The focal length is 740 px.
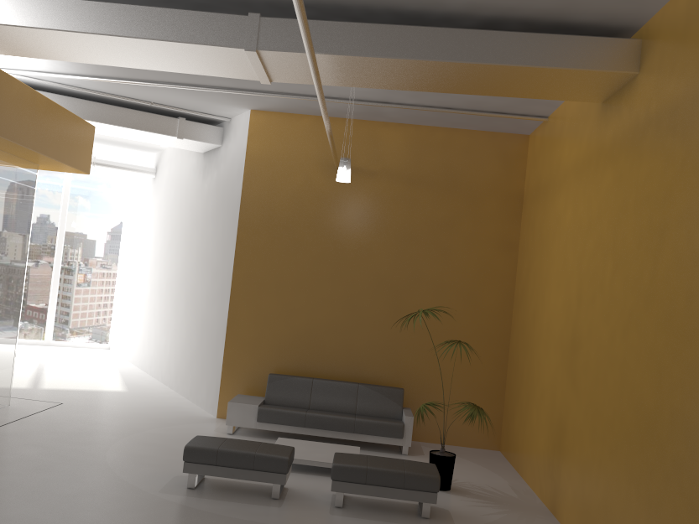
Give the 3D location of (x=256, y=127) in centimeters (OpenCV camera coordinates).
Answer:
(-136, -196, 1080)

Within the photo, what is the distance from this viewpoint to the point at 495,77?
22.0 feet

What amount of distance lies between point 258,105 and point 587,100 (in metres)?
4.90

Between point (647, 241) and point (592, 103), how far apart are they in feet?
7.79

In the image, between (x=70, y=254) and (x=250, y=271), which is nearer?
(x=250, y=271)

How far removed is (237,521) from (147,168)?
10.7 meters

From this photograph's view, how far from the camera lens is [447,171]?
422 inches

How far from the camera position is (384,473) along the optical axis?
6.91 metres

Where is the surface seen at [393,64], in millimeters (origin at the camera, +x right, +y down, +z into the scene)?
(382, -1739, 6535)

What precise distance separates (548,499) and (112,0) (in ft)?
21.6

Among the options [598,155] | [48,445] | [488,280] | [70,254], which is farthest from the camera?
[70,254]

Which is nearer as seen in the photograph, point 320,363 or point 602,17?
point 602,17

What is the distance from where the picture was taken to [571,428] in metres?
7.21

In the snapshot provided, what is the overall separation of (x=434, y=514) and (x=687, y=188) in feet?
12.5

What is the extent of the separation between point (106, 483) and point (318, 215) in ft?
16.6

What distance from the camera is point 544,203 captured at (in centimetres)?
935

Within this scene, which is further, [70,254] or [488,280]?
[70,254]

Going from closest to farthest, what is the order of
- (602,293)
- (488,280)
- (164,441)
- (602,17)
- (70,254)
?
1. (602,17)
2. (602,293)
3. (164,441)
4. (488,280)
5. (70,254)

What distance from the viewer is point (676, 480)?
15.8 feet

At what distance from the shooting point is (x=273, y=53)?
6.46 meters

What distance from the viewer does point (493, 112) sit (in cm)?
967

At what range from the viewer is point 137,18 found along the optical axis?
253 inches

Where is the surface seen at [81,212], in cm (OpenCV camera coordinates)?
(-633, -117, 1738)
